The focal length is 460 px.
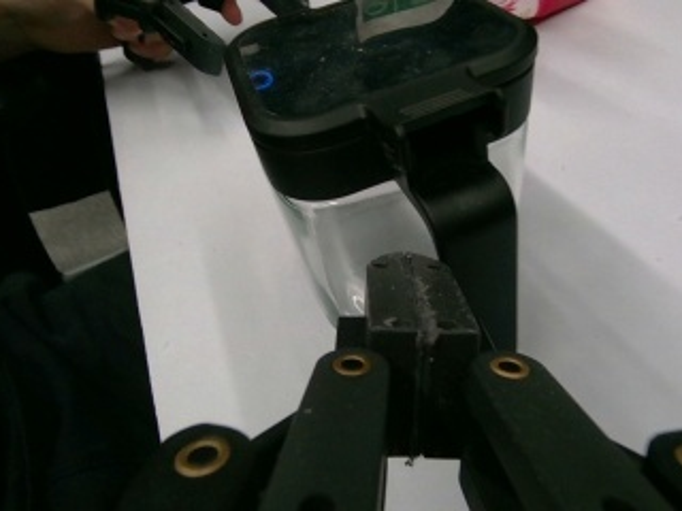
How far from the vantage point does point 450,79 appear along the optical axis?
10.3 centimetres

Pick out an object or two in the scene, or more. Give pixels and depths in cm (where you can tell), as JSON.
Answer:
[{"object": "clear jar", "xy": [352, 239]}, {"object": "black lid", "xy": [386, 64], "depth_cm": 11.4}]

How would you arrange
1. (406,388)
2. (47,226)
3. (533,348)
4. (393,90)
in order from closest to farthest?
(406,388), (393,90), (533,348), (47,226)

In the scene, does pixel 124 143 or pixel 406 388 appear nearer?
pixel 406 388

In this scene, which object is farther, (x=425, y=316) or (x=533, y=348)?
(x=533, y=348)

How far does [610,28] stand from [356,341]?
292mm

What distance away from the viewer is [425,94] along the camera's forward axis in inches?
3.98

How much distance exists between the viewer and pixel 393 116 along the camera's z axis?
3.84 inches

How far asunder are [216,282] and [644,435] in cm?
16.2

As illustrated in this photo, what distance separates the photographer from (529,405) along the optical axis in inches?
2.35

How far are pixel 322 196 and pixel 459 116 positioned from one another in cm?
3.8

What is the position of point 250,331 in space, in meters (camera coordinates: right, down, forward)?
(-0.034, 0.029, 0.179)

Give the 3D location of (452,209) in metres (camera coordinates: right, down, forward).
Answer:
(0.024, -0.010, 0.097)

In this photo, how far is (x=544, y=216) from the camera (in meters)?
0.185

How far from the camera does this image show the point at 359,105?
104mm

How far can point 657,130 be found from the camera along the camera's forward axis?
0.204 metres

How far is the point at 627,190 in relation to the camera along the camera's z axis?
0.604ft

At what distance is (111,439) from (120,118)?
8.70 inches
